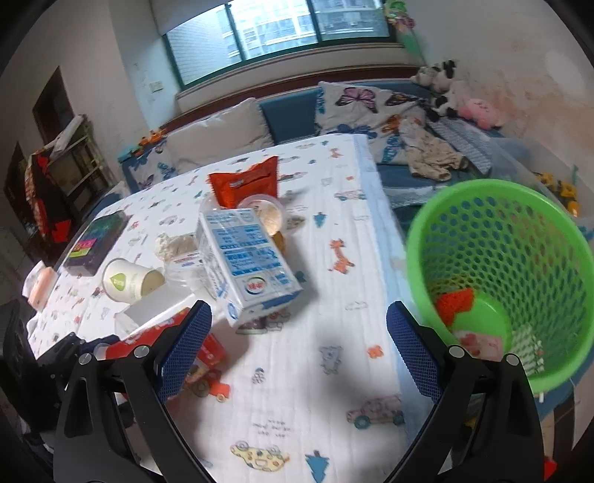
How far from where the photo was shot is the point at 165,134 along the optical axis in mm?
1395

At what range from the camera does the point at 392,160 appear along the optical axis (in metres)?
0.940

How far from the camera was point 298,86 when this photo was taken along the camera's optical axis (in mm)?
1268

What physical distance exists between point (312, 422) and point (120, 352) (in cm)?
17.7

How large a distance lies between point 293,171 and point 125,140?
1.772 metres

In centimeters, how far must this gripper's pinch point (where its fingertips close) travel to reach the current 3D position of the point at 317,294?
10.4

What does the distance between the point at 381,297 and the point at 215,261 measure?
159 millimetres

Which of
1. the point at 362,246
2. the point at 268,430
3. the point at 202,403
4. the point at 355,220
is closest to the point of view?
the point at 268,430

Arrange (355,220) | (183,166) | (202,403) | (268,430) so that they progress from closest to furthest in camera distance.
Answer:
(268,430) < (202,403) < (355,220) < (183,166)

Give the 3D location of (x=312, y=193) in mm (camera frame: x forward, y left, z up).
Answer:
(364, -22, 74)

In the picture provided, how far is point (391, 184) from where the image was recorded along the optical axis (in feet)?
2.808

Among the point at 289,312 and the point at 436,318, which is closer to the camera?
the point at 436,318

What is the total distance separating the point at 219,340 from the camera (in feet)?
0.703

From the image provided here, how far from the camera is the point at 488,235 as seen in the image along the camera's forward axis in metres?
0.265

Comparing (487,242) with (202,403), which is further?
(487,242)

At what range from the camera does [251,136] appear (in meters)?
1.117

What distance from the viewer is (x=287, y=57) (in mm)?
1424

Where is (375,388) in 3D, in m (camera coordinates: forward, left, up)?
(0.149, -0.062, -0.120)

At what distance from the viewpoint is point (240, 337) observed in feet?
0.698

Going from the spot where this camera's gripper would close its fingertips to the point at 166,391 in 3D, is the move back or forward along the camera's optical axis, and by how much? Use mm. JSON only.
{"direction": "back", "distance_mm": 68}

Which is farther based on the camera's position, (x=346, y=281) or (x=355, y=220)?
(x=355, y=220)

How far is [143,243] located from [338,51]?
191.8 centimetres

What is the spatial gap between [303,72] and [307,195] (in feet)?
5.637

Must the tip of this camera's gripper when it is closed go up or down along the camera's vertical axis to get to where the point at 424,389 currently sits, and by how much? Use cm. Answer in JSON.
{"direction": "down", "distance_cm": 2.1}

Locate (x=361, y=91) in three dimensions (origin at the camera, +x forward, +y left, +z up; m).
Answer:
(0.961, -0.317, 0.753)

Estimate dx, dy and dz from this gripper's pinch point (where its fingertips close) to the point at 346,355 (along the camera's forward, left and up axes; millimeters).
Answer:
(48, -40, -63)

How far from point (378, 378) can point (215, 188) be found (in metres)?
0.271
